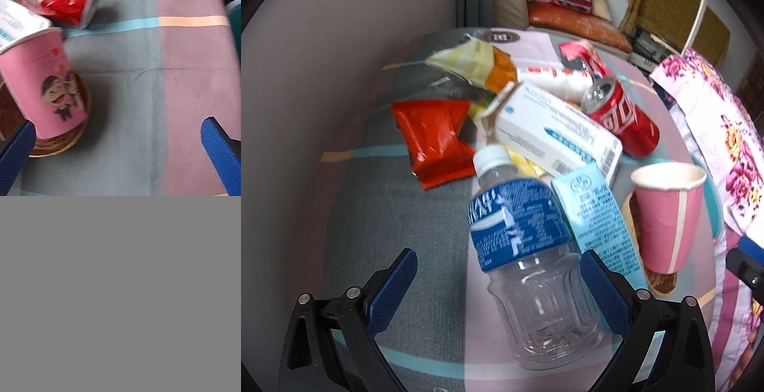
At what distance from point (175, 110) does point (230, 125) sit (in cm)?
6.2

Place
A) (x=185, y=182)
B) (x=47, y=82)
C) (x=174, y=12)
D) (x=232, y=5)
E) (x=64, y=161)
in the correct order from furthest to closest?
(x=232, y=5)
(x=174, y=12)
(x=64, y=161)
(x=185, y=182)
(x=47, y=82)

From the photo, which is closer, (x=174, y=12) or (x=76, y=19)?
(x=76, y=19)

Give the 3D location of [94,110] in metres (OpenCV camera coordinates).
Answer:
(-0.027, 0.014, 0.212)

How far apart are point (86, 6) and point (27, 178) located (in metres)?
0.205

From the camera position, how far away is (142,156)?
0.191m

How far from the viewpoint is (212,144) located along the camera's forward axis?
0.097 m

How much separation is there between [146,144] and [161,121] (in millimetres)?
27

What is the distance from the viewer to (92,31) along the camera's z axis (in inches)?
9.62

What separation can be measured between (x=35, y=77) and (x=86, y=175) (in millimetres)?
109

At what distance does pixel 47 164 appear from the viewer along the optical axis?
20.1cm

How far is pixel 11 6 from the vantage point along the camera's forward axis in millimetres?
238

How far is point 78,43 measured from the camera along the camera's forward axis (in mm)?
242

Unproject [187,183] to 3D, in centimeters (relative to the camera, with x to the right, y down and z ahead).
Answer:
(6.3, 8.5, 17.5)

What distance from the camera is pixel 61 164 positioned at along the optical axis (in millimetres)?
199

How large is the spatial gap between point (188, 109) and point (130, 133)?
6.3 cm

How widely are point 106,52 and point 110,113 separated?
2.87 inches

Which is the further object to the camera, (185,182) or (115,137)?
(115,137)

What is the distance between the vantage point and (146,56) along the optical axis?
222 millimetres

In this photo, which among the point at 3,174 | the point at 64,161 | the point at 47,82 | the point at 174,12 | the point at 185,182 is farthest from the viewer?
the point at 174,12

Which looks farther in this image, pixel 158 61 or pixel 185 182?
pixel 158 61

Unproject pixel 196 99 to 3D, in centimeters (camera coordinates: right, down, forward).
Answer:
(7.8, 0.3, 19.9)

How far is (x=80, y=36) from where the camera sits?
0.245m
